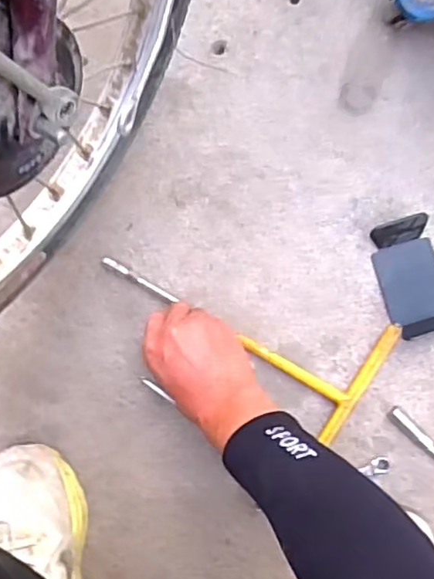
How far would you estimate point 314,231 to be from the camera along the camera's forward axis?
59.5 centimetres

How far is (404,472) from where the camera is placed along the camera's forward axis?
586mm

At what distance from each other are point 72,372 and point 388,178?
37.2 cm

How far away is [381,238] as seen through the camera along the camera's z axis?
1.873 feet

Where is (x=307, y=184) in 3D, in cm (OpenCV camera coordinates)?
(9.0, -10.4, 60.0)

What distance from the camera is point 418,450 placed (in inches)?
23.03

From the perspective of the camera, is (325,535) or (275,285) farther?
(275,285)

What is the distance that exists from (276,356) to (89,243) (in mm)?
220

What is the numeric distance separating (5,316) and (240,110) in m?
0.320

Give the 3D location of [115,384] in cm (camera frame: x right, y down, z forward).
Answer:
(-10.4, 9.7, 60.5)

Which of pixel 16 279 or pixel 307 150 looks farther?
pixel 307 150

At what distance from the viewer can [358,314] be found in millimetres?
591

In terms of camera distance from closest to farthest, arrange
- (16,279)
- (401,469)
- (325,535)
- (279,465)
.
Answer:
(325,535) → (279,465) → (16,279) → (401,469)

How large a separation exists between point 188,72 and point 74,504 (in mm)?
448

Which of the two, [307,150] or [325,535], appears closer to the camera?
[325,535]

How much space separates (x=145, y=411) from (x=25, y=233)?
21.1cm

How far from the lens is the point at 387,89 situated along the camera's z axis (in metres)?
0.597

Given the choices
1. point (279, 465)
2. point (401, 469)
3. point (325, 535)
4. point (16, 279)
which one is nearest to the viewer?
point (325, 535)

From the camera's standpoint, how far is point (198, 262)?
60.5 cm

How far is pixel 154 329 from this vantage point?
0.535 m

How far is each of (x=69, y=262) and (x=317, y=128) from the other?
0.929 ft

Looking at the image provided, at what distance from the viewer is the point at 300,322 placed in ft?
1.959

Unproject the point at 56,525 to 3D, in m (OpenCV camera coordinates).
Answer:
(-0.152, 0.224, 0.555)
